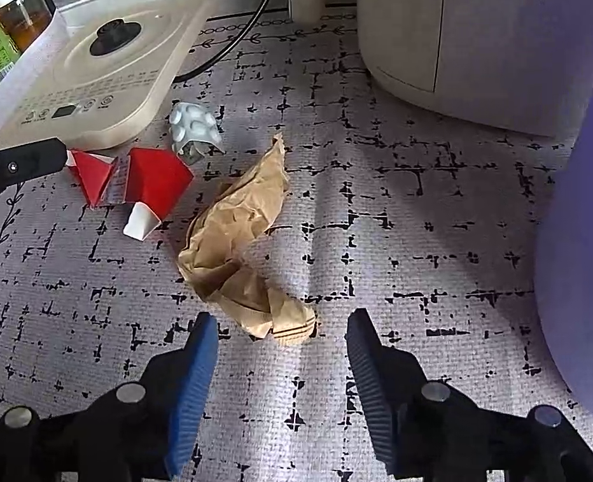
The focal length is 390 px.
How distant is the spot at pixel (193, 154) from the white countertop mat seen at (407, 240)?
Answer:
14.6 cm.
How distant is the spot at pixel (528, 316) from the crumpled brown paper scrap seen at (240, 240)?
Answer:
15.0 cm.
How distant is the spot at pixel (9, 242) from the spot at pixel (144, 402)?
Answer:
24.8 cm.
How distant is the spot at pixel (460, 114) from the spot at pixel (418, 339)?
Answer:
14.3 cm.
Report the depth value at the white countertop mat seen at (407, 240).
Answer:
19.9 cm.
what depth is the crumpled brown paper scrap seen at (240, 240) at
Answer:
19.5 cm.
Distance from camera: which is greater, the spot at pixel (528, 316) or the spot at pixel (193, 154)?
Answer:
The spot at pixel (193, 154).
